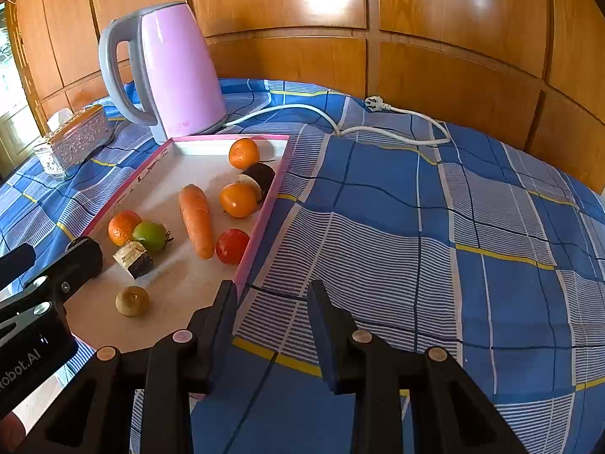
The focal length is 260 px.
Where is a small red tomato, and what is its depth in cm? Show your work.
Pixel: (231, 246)
Edges: (224, 262), (238, 229)
Size in pixels = √((238 − 224)² + (262 − 229)²) = 36 px
Physical size ≈ 3.0 cm
Distance = focal length × physical size ÷ size in pixels = 260 × 3.0 ÷ 36 = 21.7 cm
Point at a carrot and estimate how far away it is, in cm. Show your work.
Pixel: (193, 206)
Edges: (185, 225), (210, 218)
Size in pixels = √((210 − 185)² + (225 − 218)²) = 26 px
Physical size ≈ 2.5 cm
Distance = focal length × physical size ÷ size in pixels = 260 × 2.5 ÷ 26 = 25.0 cm
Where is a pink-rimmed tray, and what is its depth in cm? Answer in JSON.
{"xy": [182, 284], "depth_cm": 20.6}
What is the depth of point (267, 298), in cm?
19.4
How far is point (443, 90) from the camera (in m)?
0.370
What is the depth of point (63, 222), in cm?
28.1
